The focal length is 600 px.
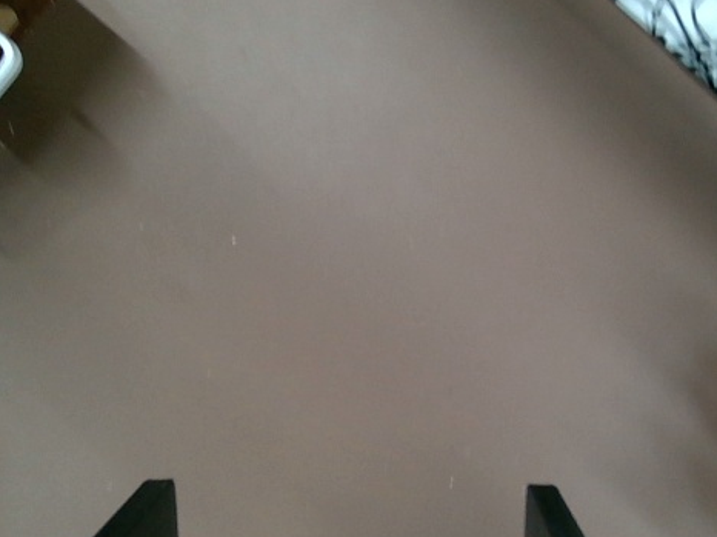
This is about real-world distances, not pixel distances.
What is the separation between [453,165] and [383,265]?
12.9 cm

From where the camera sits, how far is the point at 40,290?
2.228ft

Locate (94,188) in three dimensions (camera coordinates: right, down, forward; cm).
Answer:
(-28.8, -8.7, 67.2)

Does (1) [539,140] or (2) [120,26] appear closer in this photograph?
(1) [539,140]

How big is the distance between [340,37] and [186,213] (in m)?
0.251

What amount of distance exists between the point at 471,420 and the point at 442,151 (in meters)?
0.290

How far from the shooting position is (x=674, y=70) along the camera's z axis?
0.605 metres

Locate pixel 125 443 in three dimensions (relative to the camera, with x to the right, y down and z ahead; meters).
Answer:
(-0.258, 0.195, 0.672)

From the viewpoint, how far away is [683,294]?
0.607m

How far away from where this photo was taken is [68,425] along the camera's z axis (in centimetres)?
67.8

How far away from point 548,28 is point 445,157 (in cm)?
17.4

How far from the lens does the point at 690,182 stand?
60.5cm

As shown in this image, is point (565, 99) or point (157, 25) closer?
point (565, 99)

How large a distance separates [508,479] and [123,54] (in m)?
0.622

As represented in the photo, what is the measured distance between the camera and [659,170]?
0.609 m

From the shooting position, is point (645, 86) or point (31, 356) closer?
point (645, 86)

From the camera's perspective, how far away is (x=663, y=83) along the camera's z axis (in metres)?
0.607

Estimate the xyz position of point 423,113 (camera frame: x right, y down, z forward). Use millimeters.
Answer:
(70, -165, 634)

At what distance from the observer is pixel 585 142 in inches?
24.26

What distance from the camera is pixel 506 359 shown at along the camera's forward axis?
24.68 inches

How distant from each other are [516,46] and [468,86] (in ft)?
0.215
